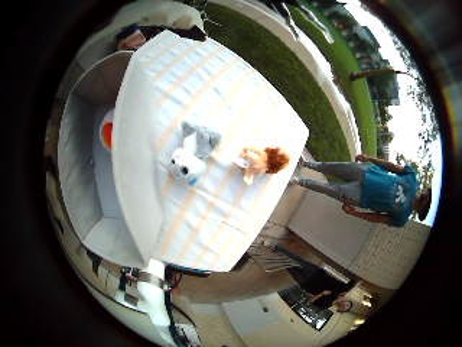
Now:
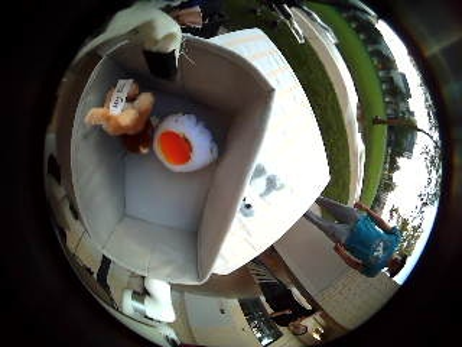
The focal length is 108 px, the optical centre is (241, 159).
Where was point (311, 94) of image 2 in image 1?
[273, 67]
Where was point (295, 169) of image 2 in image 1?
[248, 126]
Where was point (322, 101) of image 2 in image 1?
[289, 72]
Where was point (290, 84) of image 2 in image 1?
[212, 50]
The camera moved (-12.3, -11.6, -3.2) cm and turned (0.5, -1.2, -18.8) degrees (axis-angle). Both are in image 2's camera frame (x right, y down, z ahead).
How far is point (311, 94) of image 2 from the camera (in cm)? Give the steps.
Same point in image 1: (273, 67)
Lens distortion: too large to triangulate
Estimated depth ≈ 117.6 cm
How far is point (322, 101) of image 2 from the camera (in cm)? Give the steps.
Same point in image 1: (289, 72)
Lens distortion: too large to triangulate
Estimated depth ≈ 127.2 cm
